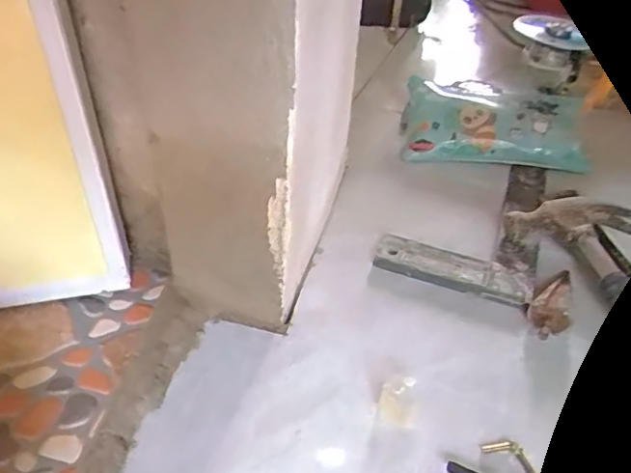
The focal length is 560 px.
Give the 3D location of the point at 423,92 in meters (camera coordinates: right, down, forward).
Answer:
(0.120, -0.160, 0.618)

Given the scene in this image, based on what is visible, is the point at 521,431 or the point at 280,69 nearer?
the point at 280,69

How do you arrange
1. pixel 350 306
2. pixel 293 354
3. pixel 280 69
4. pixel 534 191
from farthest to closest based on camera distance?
pixel 534 191, pixel 350 306, pixel 293 354, pixel 280 69

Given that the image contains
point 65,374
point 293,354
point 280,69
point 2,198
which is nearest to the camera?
point 280,69

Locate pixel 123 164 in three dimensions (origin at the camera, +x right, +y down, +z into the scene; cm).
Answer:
(-13.4, -5.0, 38.6)

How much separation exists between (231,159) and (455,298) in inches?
8.83

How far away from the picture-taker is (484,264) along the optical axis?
46.6 cm

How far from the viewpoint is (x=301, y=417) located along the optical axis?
36.0 centimetres

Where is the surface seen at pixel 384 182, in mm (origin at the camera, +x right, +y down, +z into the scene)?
(68, -53, 551)

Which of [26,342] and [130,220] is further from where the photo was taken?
[130,220]

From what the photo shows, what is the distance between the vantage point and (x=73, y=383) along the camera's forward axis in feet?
1.15

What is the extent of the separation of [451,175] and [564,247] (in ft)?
0.51

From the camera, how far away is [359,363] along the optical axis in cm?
39.6

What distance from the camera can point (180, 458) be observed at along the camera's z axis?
0.34 metres

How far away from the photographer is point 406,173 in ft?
1.86

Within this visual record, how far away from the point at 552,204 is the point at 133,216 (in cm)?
35.7

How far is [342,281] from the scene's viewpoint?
0.46 meters

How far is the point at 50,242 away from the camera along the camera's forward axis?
0.35 meters

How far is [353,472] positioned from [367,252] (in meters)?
0.19

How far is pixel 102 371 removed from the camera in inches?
14.10

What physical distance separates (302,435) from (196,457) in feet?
0.22

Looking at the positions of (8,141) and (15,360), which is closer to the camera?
(8,141)

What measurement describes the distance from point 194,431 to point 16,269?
154 millimetres
